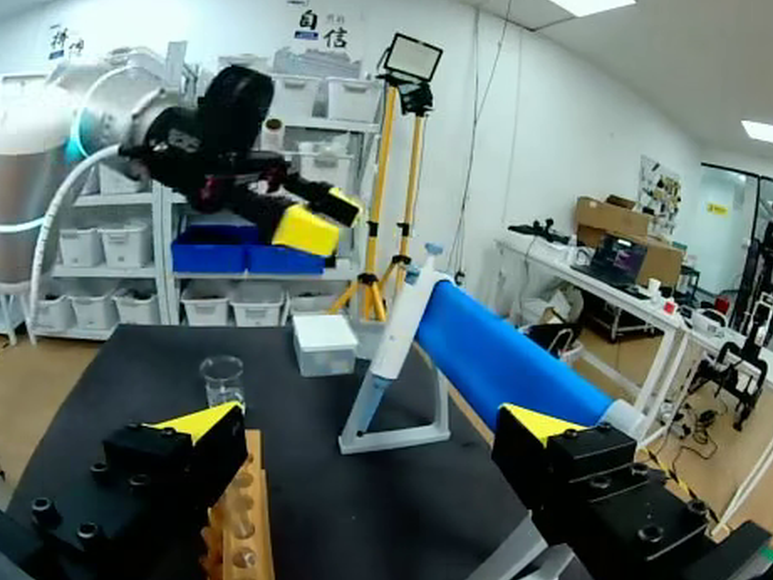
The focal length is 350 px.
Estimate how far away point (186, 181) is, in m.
0.240
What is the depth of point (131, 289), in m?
1.915
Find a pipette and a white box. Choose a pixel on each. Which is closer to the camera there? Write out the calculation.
Pipette: pixel (394, 336), depth ≈ 35.0 cm
White box: pixel (327, 342), depth ≈ 62.3 cm
Compare the depths: 35.0 < 62.3
Answer: pipette
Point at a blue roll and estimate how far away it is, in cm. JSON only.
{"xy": [508, 364], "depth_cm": 23.1}
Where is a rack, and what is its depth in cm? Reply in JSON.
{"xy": [240, 565], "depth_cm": 19.8}
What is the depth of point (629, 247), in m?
1.669
